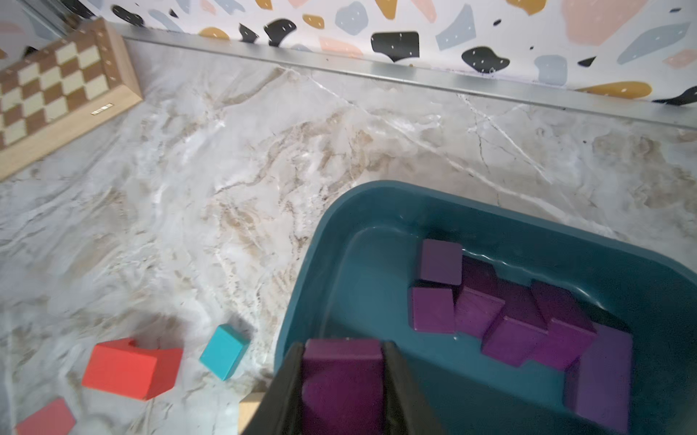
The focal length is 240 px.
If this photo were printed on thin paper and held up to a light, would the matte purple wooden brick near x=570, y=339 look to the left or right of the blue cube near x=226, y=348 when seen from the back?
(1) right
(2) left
(2) left
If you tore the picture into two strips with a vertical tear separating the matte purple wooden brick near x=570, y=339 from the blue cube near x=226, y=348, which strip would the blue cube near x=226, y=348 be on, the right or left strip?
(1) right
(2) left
(2) left
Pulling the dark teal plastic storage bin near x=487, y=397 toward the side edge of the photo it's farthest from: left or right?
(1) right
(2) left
(2) left
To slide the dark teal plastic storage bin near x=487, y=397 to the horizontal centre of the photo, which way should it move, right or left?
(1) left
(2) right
(1) left
